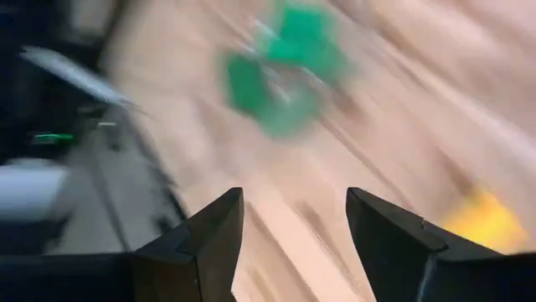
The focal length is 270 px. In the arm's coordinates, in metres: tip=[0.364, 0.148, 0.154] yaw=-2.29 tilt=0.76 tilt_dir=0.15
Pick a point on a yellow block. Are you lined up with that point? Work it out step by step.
Yellow block: pixel (482, 221)
Spot straight below the gripper: (394, 188)
Error right in the picture: about 0.062 m
Error up in the picture: about -0.023 m
Picture right, in the arm's axes = (cos(yaw), sin(yaw)) = (cos(-2.29), sin(-2.29)) = (-0.659, -0.752)
Picture up, in the arm's axes = (-sin(yaw), cos(yaw)) = (0.752, -0.659)
Move = error right * picture right + error up * picture up = 0.062 * (-0.659, -0.752) + (-0.023) * (0.752, -0.659) = (-0.058, -0.031) m
Goal = tip + move = (0.364, 0.148) + (-0.058, -0.031) = (0.306, 0.117) m
Length of the move = sqrt((-0.058)^2 + (-0.031)^2) = 0.066 m
Lined up (within 0.02 m)? 0.066 >= 0.02, so no
